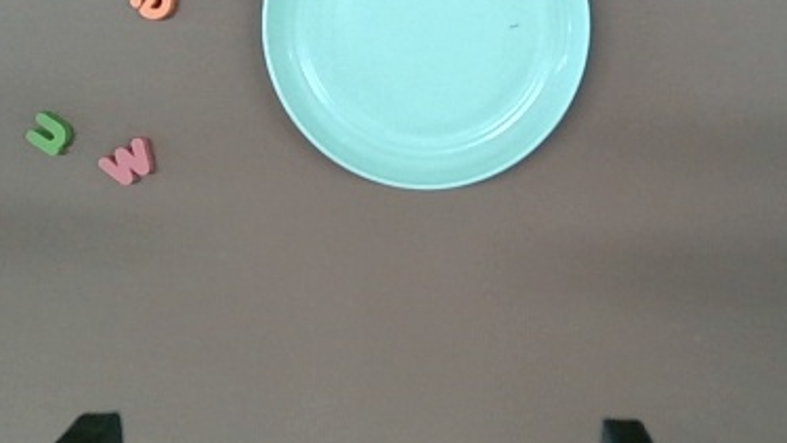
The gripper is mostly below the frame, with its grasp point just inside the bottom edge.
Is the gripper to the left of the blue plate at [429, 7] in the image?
Yep.
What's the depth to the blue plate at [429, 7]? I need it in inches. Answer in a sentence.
I'd estimate 20.0 inches.
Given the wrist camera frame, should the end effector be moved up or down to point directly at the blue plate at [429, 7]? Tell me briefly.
Up, in its own frame.
